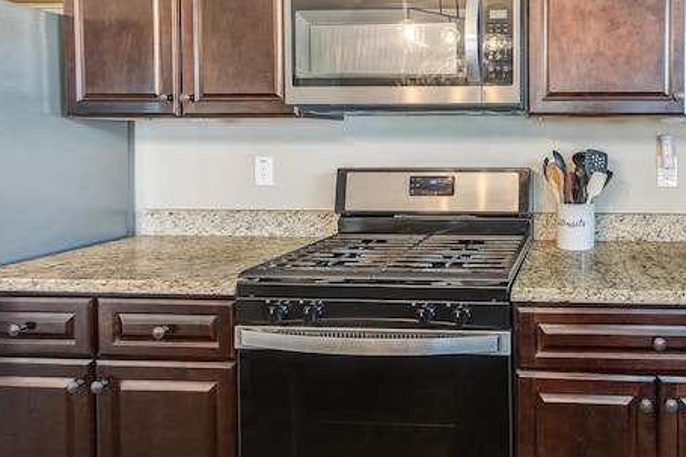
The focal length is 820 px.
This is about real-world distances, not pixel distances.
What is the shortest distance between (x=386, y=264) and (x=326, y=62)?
0.61 m

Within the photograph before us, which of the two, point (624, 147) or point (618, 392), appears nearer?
point (618, 392)

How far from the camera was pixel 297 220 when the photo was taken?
2.73 meters

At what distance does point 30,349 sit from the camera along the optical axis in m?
2.02

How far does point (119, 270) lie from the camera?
2101 mm

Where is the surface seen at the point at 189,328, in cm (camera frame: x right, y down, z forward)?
(-37, 24, 195)

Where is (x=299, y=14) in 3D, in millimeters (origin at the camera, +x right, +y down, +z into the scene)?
(-119, -583, 2231)

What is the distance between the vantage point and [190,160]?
2779mm

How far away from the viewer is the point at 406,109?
7.64ft

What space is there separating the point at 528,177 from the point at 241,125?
955 millimetres

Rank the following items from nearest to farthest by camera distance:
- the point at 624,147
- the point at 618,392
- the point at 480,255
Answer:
the point at 618,392 < the point at 480,255 < the point at 624,147

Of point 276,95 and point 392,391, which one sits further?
point 276,95

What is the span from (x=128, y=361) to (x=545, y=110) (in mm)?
1277

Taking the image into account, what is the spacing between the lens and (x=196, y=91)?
2.38m

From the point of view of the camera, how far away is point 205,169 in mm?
2776

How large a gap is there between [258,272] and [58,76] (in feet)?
3.16

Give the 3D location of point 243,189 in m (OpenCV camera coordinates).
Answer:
(-0.33, -0.13, 2.76)

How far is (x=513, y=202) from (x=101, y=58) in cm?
130

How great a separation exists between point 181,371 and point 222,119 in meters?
0.95

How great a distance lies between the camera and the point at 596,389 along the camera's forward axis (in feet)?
5.97

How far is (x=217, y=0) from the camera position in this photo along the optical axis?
2.35 m

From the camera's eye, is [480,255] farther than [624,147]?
No

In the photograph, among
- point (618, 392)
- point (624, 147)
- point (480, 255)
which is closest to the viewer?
point (618, 392)
